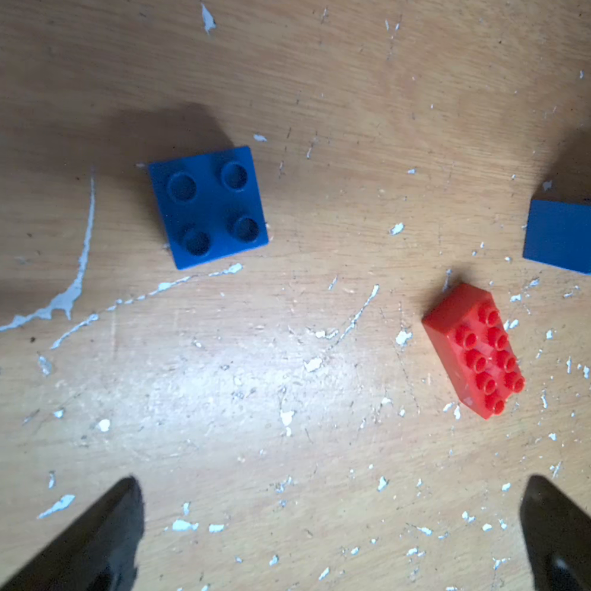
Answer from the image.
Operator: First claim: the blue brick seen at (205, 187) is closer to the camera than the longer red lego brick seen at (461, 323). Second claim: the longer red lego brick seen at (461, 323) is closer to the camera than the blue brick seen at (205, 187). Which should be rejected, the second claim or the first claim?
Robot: The second claim.
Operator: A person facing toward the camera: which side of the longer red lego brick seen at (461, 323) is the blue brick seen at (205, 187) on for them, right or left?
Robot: Right.
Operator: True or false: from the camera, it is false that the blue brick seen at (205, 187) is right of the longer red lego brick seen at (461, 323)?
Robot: True.
